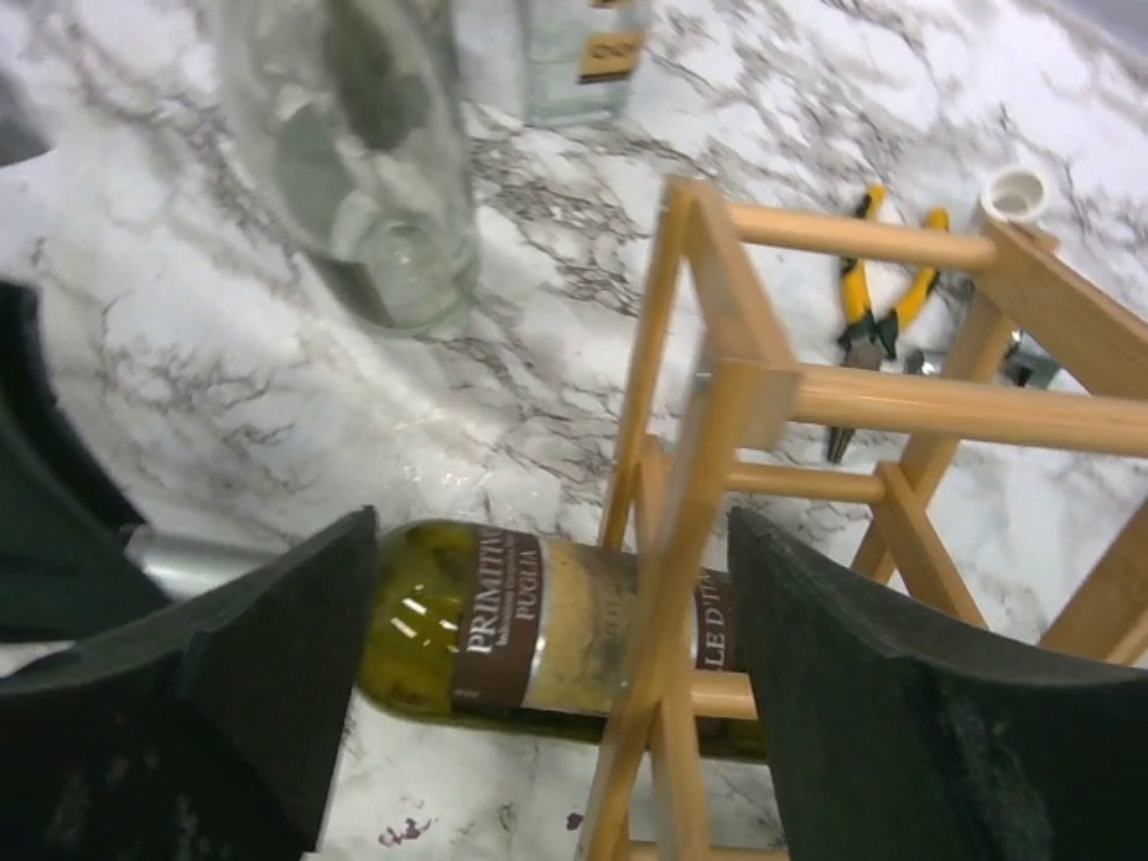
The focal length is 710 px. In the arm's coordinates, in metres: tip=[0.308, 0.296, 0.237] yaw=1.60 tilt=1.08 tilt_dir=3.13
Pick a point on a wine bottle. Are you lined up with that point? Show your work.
Wine bottle: pixel (499, 626)
Spot straight below the gripper: (543, 552)
Gap right in the picture ≈ -0.015 m
Gap up in the picture ≈ -0.025 m
Picture right, in the arm's axes = (cos(yaw), sin(yaw)) = (cos(1.60), sin(1.60)) = (-0.029, 1.000)
Picture up, in the arm's axes = (-sin(yaw), cos(yaw)) = (-1.000, -0.029)
Move = gap right × picture right + gap up × picture up = -0.015 × (-0.029, 1.000) + (-0.025) × (-1.000, -0.029) = (0.025, -0.014) m
Goal = tip + move = (0.308, 0.296) + (0.025, -0.014) = (0.333, 0.282) m
Distance to move = √(0.025² + (-0.014)²) = 0.029 m
Lined up (within 0.02 m)? 0.029 ≥ 0.02, so no
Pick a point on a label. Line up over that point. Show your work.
Label: pixel (612, 54)
Spot straight below the gripper: (543, 552)
Gap right in the picture ≈ 0.034 m
Gap up in the picture ≈ 0.247 m
Picture right, in the arm's axes = (cos(yaw), sin(yaw)) = (cos(1.60), sin(1.60)) = (-0.029, 1.000)
Picture up, in the arm's axes = (-sin(yaw), cos(yaw)) = (-1.000, -0.029)
Move = gap right × picture right + gap up × picture up = 0.034 × (-0.029, 1.000) + 0.247 × (-1.000, -0.029) = (-0.248, 0.027) m
Goal = tip + move = (0.308, 0.296) + (-0.248, 0.027) = (0.060, 0.323) m
Distance to move = √((-0.248)² + 0.027²) = 0.249 m
Lined up to begin with (within 0.02 m)? 0.249 ≥ 0.02, so no
